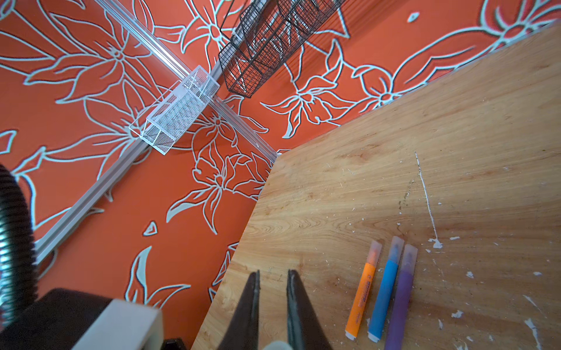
Prompt: Which way should the blue pen at <390, 270> slide to reach the farther side edge of the photo, right or left?
Response: Left.

Prompt: Suppose the planner flips the frame vertically. Which side, left or right, holds the blue pen at <390, 270>?
Response: Right.

